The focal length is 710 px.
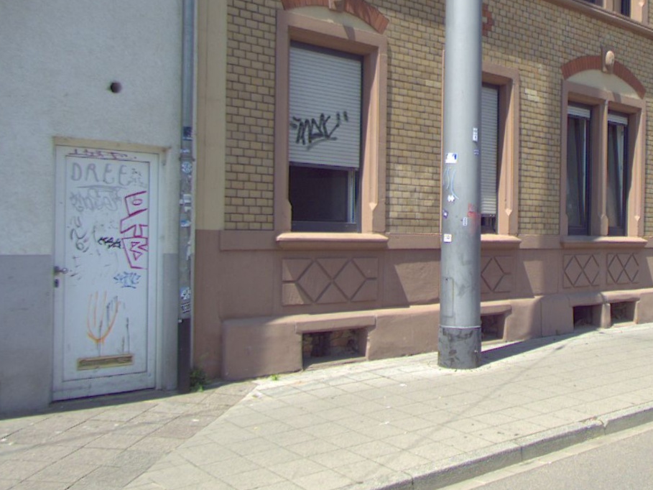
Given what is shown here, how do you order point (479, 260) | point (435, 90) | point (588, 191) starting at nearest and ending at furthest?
point (479, 260) → point (435, 90) → point (588, 191)

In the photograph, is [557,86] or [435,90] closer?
[435,90]

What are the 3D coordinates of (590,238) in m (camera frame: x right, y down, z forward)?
(3.79, -0.09, 9.84)

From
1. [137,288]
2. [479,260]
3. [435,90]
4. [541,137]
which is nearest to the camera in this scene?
[137,288]

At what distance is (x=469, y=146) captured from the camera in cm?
732

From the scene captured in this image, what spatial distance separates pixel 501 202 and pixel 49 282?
5453 mm

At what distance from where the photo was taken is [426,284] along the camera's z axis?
8284 mm

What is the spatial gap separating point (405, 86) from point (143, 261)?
11.2 ft

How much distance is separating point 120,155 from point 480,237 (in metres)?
4.24

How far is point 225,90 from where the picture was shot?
6.88 meters

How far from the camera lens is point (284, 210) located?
849 centimetres

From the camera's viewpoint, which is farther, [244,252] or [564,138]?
[564,138]

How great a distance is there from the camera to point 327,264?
7.52m

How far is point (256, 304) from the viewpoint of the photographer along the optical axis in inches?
281

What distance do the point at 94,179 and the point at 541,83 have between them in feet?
19.2

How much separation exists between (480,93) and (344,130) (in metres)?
1.53

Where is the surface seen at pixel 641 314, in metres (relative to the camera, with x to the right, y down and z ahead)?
(4.94, 1.06, 10.65)

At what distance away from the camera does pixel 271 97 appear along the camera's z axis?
7.15 m

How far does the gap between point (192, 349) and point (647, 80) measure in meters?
8.20

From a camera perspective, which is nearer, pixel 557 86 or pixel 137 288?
pixel 137 288

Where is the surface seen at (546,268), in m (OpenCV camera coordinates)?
(3.02, 0.32, 9.48)

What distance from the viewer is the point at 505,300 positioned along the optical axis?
893 centimetres

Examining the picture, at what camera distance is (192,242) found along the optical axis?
6.78 meters
